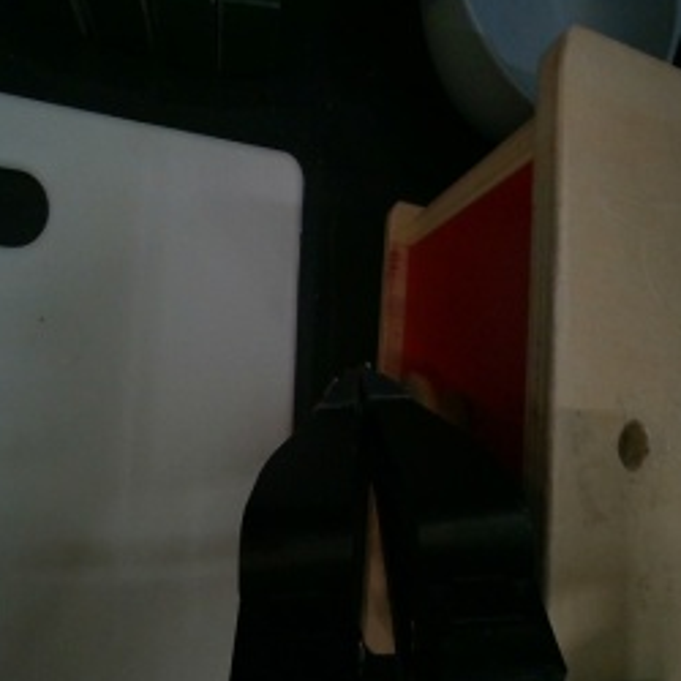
Which one's nearer, pixel 69,17 or pixel 352,543? pixel 352,543
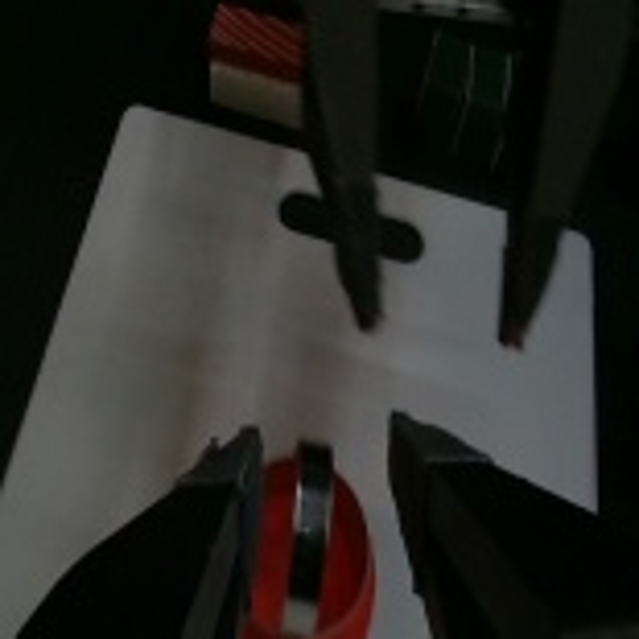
Which one's nearer, pixel 566,59 or pixel 517,414? pixel 566,59
